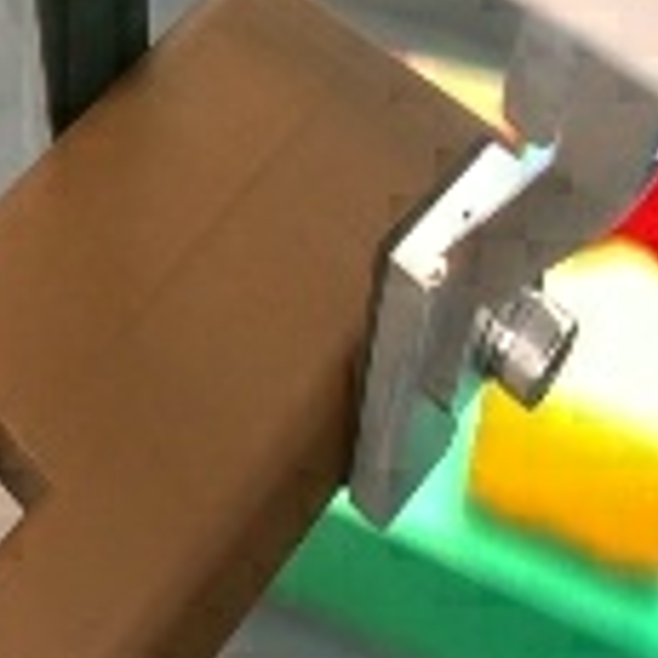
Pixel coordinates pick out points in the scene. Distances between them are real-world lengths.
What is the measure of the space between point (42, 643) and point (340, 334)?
2.03 inches

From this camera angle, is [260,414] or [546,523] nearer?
[260,414]

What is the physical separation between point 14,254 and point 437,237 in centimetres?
6.1

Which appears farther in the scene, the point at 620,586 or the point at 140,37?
the point at 620,586

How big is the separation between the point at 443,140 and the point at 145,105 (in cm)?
4.7

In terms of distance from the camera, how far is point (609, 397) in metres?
0.26

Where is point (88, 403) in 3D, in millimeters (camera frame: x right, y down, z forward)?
(-32, 7, 117)

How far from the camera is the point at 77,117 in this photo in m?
0.15

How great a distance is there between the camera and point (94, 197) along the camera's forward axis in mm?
135

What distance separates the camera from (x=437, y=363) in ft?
0.39

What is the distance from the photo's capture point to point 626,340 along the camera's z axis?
0.28 meters

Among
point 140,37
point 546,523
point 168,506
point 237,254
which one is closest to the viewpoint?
point 168,506

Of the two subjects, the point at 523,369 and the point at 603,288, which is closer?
the point at 523,369

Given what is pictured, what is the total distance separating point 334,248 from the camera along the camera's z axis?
134mm

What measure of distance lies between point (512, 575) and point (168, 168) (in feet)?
0.61

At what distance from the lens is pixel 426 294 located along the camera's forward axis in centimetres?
11.0

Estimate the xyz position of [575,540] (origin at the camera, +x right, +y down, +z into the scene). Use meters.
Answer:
(0.075, 0.050, 0.286)

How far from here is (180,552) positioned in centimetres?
10.9

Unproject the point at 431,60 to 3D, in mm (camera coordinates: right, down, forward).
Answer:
(62, -125, 597)

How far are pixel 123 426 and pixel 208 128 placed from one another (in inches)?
1.74

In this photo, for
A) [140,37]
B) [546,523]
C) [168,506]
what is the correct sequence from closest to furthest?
[168,506] → [140,37] → [546,523]

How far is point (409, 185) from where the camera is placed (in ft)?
0.47
